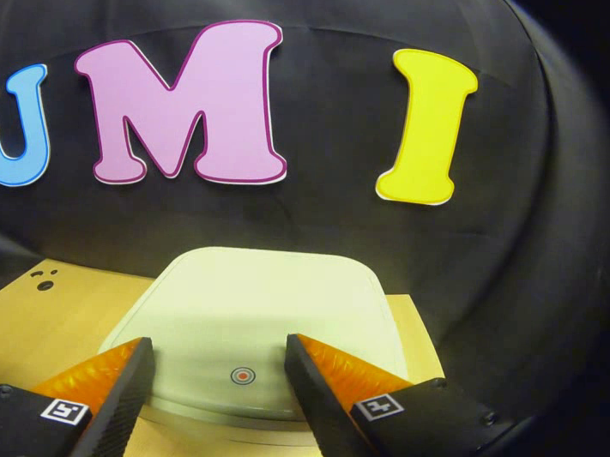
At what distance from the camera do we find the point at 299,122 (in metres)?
0.370

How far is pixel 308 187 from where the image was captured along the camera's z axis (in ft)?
1.426

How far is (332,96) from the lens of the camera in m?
0.351

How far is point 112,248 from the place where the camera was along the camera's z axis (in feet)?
1.729

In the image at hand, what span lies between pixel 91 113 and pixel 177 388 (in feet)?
1.544

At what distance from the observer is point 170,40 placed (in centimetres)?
27.7

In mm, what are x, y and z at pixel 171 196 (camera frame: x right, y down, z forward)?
(-225, -63, 429)

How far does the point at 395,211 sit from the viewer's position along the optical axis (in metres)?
0.467

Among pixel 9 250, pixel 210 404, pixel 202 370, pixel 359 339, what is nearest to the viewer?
pixel 210 404

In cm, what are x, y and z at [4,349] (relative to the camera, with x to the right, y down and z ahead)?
(-59.1, 31.4, 25.1)

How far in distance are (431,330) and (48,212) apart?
105.3 cm

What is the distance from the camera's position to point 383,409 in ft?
0.229

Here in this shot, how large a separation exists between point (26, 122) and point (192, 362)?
1.880 feet

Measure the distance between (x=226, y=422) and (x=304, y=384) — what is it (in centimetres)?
5.1

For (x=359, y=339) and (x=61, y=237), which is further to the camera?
(x=61, y=237)

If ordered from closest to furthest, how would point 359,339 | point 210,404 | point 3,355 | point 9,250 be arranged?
point 210,404 → point 359,339 → point 3,355 → point 9,250

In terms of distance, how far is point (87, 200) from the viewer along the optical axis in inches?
16.52

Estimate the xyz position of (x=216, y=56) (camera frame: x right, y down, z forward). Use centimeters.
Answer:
(-9.9, -27.4, 30.0)

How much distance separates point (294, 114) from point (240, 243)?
284 mm

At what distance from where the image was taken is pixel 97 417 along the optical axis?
1.90 inches

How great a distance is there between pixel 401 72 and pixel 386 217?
0.272m

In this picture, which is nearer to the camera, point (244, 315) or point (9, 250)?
point (244, 315)

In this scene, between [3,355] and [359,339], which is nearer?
[359,339]
